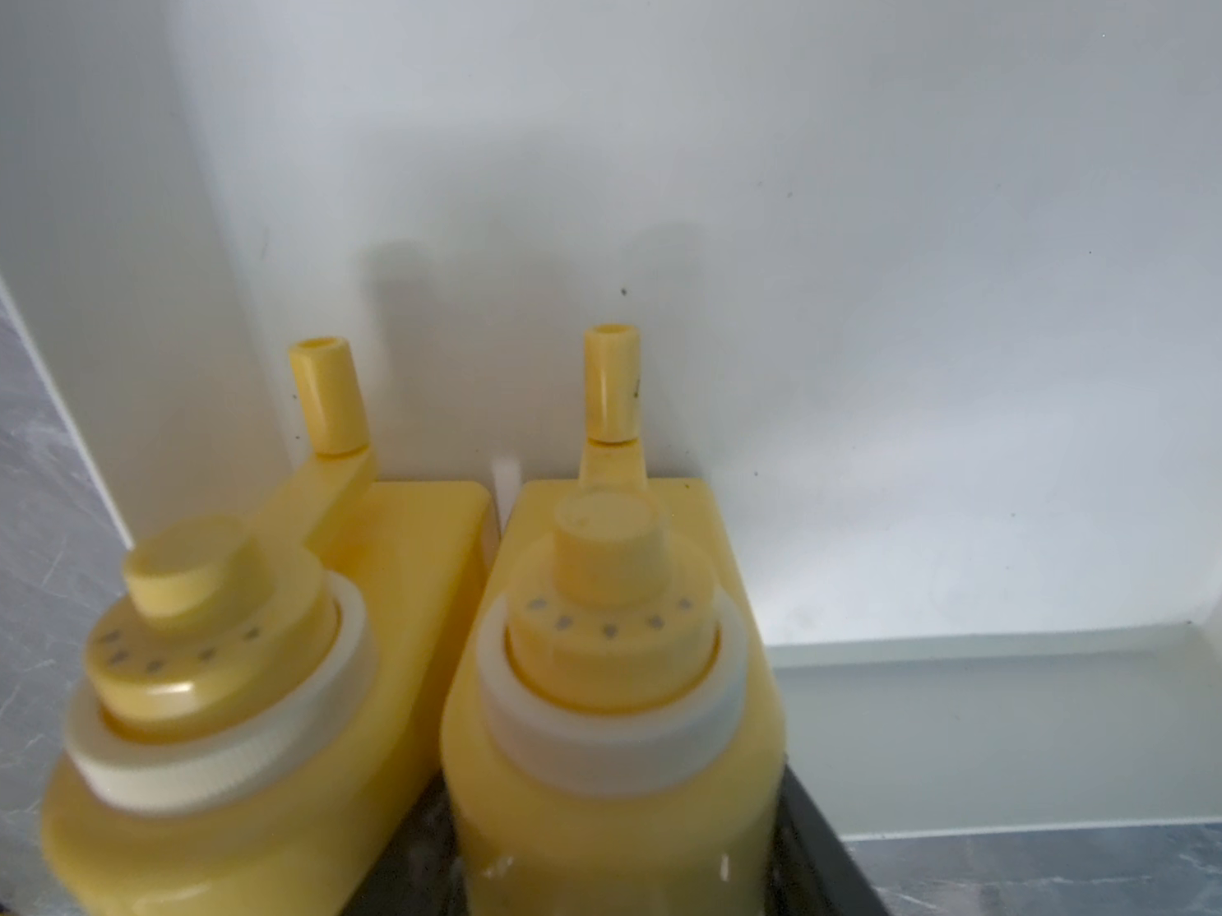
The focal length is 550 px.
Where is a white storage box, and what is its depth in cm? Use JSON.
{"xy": [1002, 247], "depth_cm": 11.6}
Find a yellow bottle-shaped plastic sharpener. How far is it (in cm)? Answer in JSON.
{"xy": [251, 734], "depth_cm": 6.5}
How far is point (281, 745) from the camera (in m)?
0.067
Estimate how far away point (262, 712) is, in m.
0.067
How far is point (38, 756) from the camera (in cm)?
17.8
